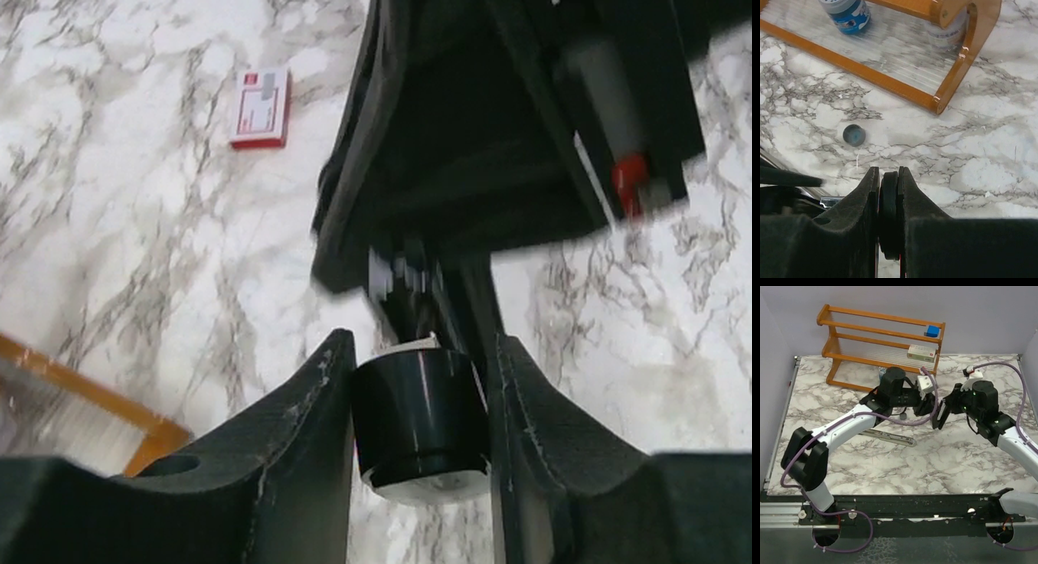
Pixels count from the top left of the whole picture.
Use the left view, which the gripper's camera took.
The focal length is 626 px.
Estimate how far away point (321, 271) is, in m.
0.169
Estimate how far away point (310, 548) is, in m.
0.087
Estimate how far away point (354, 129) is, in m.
0.146
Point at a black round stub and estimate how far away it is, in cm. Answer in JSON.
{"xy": [420, 414], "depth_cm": 12.5}
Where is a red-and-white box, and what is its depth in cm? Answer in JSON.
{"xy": [261, 111], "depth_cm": 46.0}
